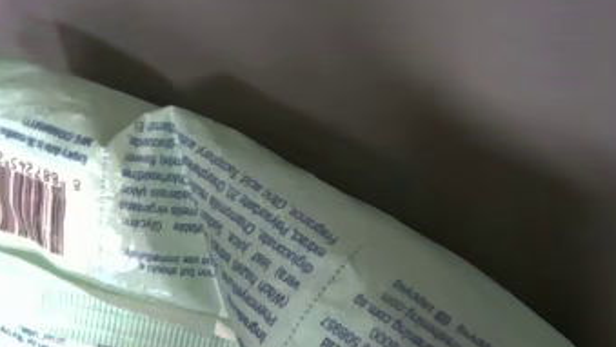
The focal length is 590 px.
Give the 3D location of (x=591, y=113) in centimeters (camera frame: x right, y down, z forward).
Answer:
(3.9, -0.8, 8.1)

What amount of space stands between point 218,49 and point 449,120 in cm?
4.3

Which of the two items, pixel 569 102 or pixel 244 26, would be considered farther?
pixel 244 26

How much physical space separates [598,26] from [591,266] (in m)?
0.034

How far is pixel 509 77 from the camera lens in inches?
3.36

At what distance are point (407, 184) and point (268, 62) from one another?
0.103 ft

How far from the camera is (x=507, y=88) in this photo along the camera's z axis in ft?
0.281

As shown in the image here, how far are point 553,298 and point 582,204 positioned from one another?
0.050ft

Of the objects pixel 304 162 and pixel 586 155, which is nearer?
pixel 586 155

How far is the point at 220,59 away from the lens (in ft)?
0.349

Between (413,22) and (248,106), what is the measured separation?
0.032 m

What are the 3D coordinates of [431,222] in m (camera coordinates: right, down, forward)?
(0.020, 0.008, 0.094)

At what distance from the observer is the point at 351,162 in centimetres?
9.9

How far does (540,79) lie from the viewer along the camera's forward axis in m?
0.084

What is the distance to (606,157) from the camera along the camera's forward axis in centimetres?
8.1

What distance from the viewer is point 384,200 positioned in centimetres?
9.7

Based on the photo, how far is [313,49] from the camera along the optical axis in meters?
0.098

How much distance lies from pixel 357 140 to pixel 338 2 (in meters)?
0.022

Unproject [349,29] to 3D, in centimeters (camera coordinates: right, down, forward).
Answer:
(0.7, -2.2, 9.5)

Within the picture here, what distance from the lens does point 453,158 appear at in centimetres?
9.1
